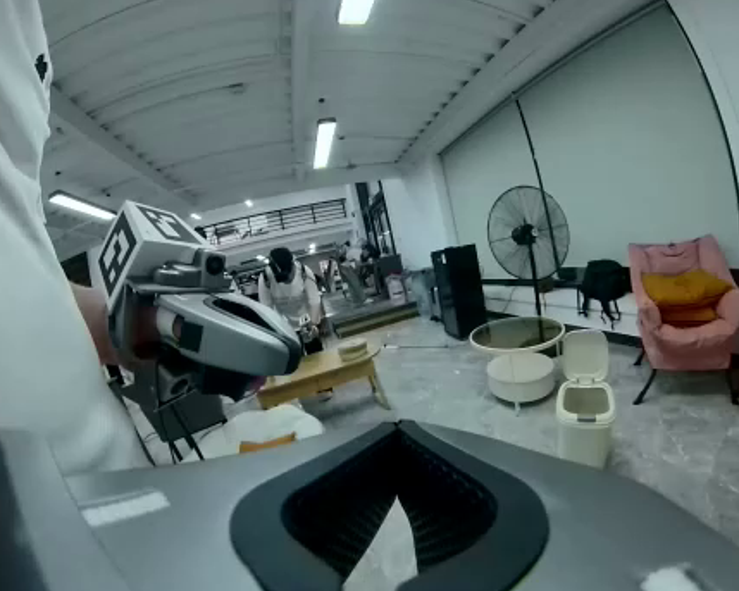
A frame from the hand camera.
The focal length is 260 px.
From where the camera stands, is the trash bin located at (583, 423) or point (260, 164) closer? Answer in a sentence.
=> In this photo, of the trash bin located at (583, 423) and point (260, 164), the one closer to the camera is the trash bin located at (583, 423).
how far is the trash bin located at (583, 423) from point (416, 379) in real life
Use m. No need to be exact. Answer in a sentence.
=> In the real scene, point (416, 379) and the trash bin located at (583, 423) are separated by 1.6m, point to point.
I'm trying to figure out if point (465, 305) or point (416, 379) is closer to the camera. Which? Answer in a sentence.
=> Checking point (465, 305) against point (416, 379), the one with less depth is point (416, 379).
Next: point (416, 321) or point (589, 248), which is closer to the camera? Answer in a sentence.
=> Comparing how far point (416, 321) and point (589, 248) are from the camera, the nearer is point (589, 248).
Point (410, 157) is less than 8.1m from camera, true? (yes/no)
=> yes
So how far away from us is point (455, 149) in this picture, in m? No need to be exact. Answer in a sentence.
=> The camera sees point (455, 149) at a depth of 3.4m.
Between point (465, 305) and point (410, 157), what's the distance, in m? No need to be exact. Answer in a sentence.
=> The distance of point (465, 305) from point (410, 157) is about 3.0m.
If I drew a straight line from point (455, 149) to point (260, 164), how long would it be, in m? No need to be exact. Answer in a sentence.
=> The actual distance between point (455, 149) and point (260, 164) is close to 2.9m.
